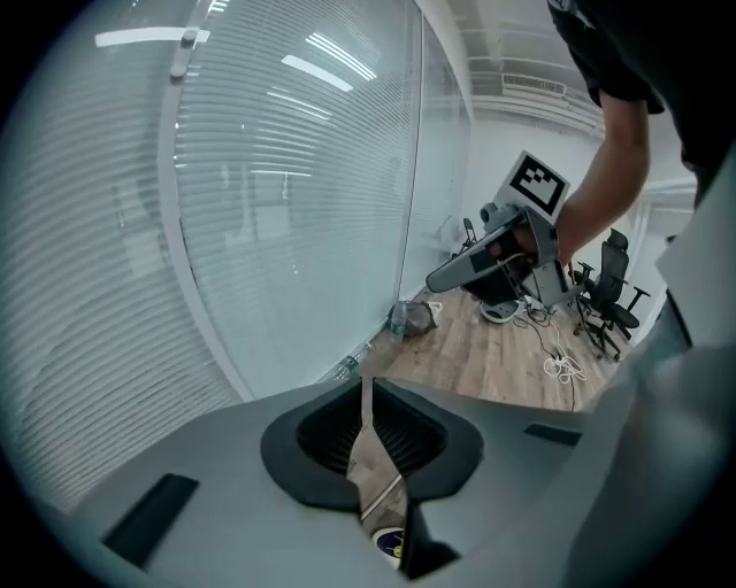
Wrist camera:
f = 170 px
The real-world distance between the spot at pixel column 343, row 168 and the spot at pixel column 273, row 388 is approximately 83.5 cm.
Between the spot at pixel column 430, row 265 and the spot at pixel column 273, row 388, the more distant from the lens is the spot at pixel column 430, row 265.
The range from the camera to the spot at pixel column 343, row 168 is 51.3 cm.
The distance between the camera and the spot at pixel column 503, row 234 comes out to 14.3 cm.
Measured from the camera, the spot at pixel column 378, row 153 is 61.6 cm away.
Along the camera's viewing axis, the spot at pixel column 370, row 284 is 91.6 cm out.
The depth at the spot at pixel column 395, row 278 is 114.5 cm.
